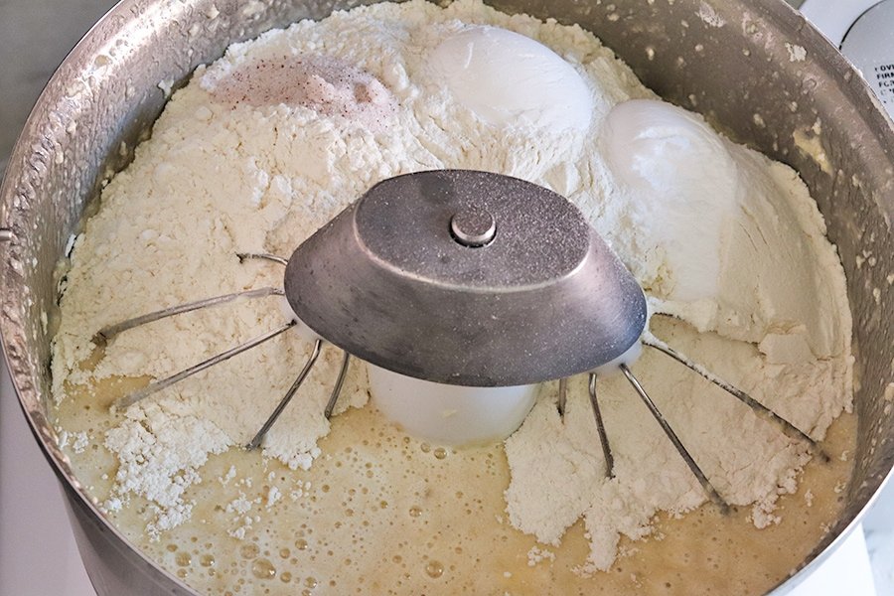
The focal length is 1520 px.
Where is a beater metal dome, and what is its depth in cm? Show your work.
Position in the image: (467, 283)
Edges: (291, 262), (643, 301)
Apparent size = √((643 - 291)² + (301 - 262)²) = 354 px
Actual size ≈ 9.7 cm
Distance = focal length × actual size / apparent size = 1520 × 9.7 / 354 = 41.6 cm
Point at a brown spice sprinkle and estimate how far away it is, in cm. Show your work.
Position in the image: (309, 87)
Edges: (222, 79), (396, 101)
Apparent size = √((396 - 222)² + (101 - 79)²) = 175 px
Actual size ≈ 6.0 cm
Distance = focal length × actual size / apparent size = 1520 × 6.0 / 175 = 52.1 cm
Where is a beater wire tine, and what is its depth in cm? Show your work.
Position in the image: (180, 310)
Edges: (94, 336), (281, 290)
Apparent size = √((281 - 94)² + (336 - 290)²) = 193 px
Actual size ≈ 6.0 cm
Distance = focal length × actual size / apparent size = 1520 × 6.0 / 193 = 47.3 cm
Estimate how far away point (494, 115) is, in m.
0.510
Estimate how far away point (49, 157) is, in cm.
47.1
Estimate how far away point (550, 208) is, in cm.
42.3
